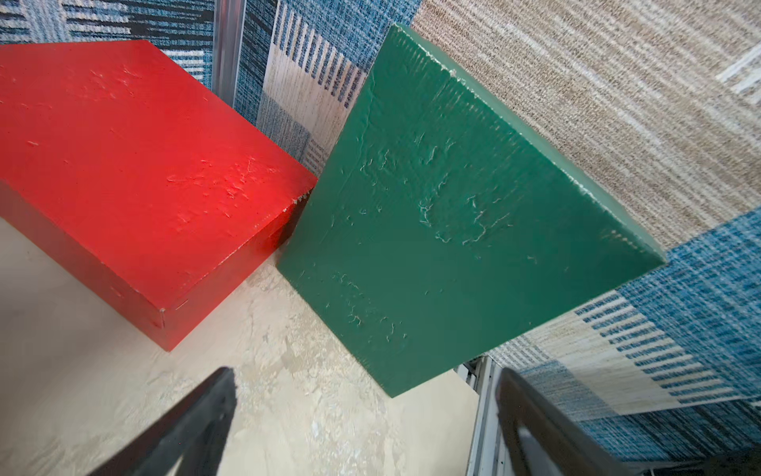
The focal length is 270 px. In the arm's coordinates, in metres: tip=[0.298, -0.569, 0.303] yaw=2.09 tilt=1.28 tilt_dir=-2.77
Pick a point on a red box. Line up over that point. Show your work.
Red box: pixel (146, 187)
Spot straight below the gripper: (248, 466)
Error right in the picture ≈ -0.173 m
Error up in the picture ≈ 0.184 m
Picture right, in the arm's axes = (cos(yaw), sin(yaw)) = (cos(2.09), sin(2.09)) = (-0.496, 0.868)
Picture up, in the arm's axes = (-sin(yaw), cos(yaw)) = (-0.868, -0.496)
Move = error right * picture right + error up * picture up = -0.173 * (-0.496, 0.868) + 0.184 * (-0.868, -0.496) = (-0.074, -0.241) m
Target = tip + move = (0.298, -0.569) + (-0.074, -0.241) = (0.224, -0.810) m
Distance to move = sqrt((-0.074)^2 + (-0.241)^2) = 0.252 m
Lined up before moving (within 0.02 m)? 0.252 >= 0.02, so no
